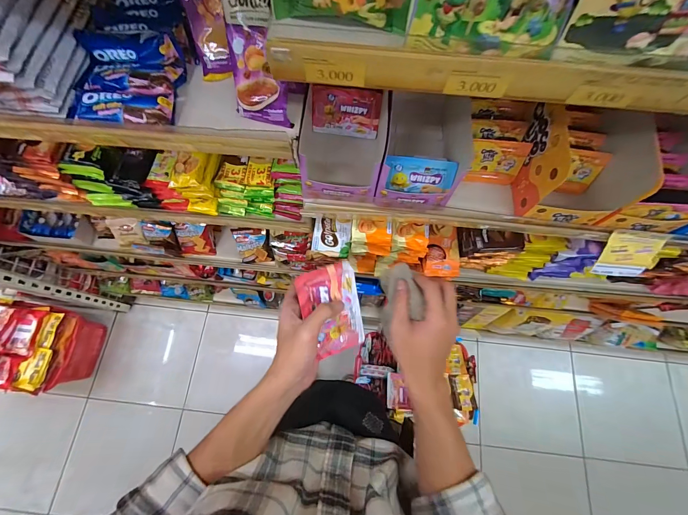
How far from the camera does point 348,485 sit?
34.9cm

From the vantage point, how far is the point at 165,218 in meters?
0.600

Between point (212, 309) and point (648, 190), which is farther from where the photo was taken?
point (212, 309)

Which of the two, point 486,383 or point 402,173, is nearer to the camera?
point 402,173

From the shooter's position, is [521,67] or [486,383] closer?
[521,67]

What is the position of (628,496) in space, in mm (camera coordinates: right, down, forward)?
(1200, 1009, 1314)

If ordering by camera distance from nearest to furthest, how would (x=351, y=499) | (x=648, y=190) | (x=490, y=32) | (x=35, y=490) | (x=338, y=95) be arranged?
(x=490, y=32) < (x=351, y=499) < (x=648, y=190) < (x=338, y=95) < (x=35, y=490)

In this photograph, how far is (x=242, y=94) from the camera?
35.4cm

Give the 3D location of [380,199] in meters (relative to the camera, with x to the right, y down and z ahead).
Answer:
(0.055, -0.087, 0.467)

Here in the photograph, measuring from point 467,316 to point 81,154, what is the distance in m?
1.117

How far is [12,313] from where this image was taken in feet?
3.369

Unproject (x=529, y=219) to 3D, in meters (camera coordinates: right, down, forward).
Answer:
(0.272, -0.056, 0.455)

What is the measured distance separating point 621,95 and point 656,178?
19.0cm

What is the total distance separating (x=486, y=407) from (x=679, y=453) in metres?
0.744

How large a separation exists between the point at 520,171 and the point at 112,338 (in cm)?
160.2

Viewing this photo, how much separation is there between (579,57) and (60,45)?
1.763ft

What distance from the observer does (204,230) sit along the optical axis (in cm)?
77.2

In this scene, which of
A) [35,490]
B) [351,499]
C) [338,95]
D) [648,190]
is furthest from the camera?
[35,490]

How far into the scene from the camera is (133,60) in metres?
0.383

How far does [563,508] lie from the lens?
117.0cm

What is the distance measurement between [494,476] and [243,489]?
1366 millimetres

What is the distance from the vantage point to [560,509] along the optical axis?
1.170 metres

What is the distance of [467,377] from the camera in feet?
3.388
